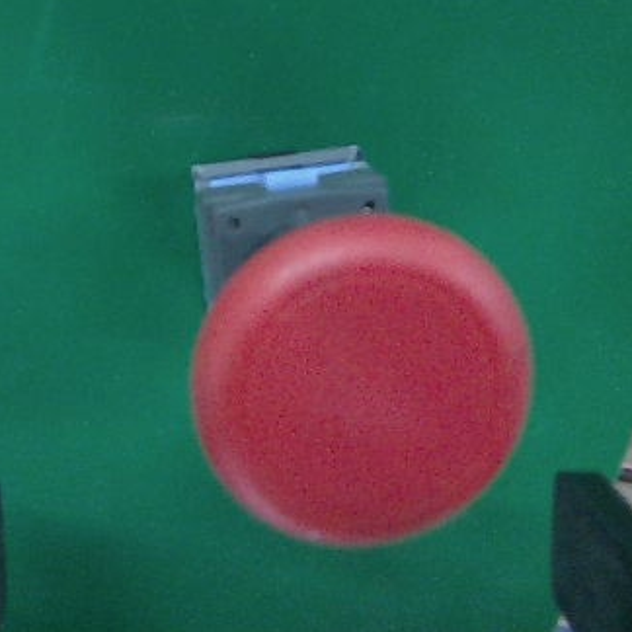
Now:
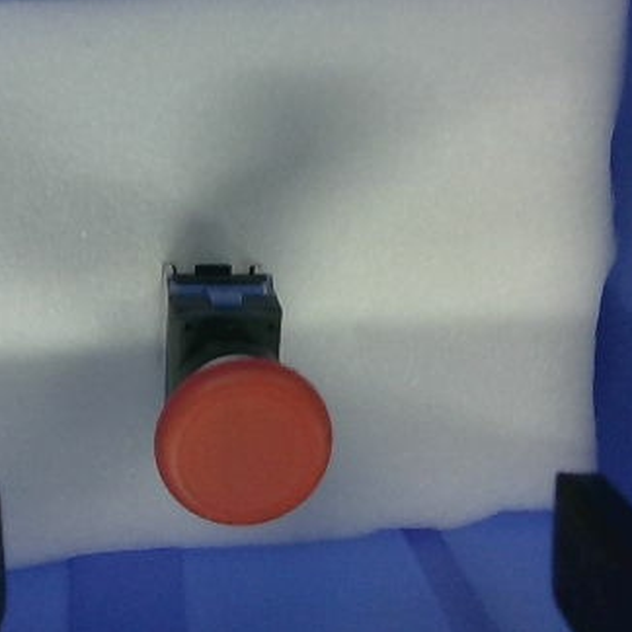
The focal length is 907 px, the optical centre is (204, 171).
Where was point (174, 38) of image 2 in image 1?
out of view
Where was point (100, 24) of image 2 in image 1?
out of view
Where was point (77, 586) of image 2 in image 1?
out of view
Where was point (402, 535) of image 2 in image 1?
out of view
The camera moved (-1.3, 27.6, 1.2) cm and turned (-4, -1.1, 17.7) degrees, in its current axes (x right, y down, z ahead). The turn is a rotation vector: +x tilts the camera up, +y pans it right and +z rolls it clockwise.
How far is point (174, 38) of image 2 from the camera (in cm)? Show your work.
Same point in image 1: out of view, so can't triangulate
Depth ≈ 24.0 cm
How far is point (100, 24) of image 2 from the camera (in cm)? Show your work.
Same point in image 1: out of view, so can't triangulate
Depth ≈ 23.9 cm
